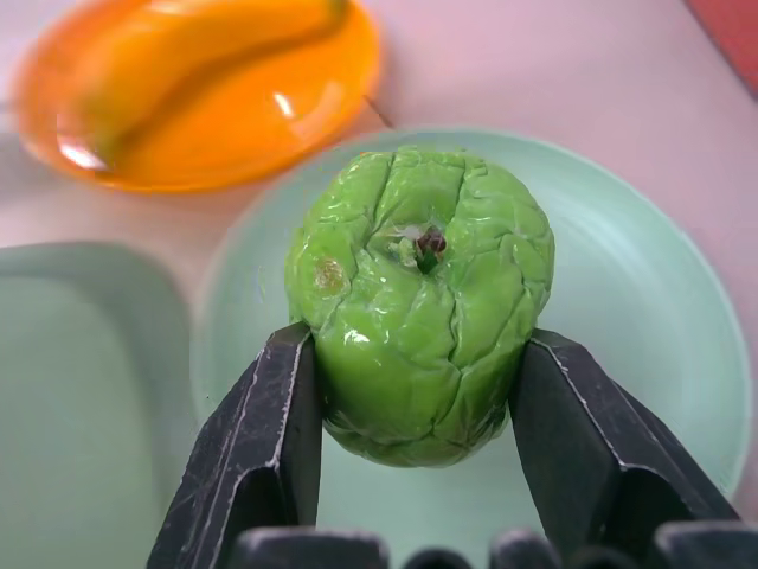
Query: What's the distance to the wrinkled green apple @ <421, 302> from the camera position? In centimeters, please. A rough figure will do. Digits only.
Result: 8
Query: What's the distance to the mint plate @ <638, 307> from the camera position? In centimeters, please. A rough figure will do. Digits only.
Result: 19
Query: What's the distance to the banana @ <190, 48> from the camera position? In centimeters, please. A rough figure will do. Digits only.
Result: 25
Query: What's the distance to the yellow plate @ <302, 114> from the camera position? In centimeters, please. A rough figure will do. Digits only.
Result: 25
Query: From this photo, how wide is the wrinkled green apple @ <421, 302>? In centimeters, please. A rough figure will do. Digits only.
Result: 5
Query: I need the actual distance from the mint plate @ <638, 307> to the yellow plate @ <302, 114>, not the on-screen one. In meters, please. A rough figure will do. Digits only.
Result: 0.19
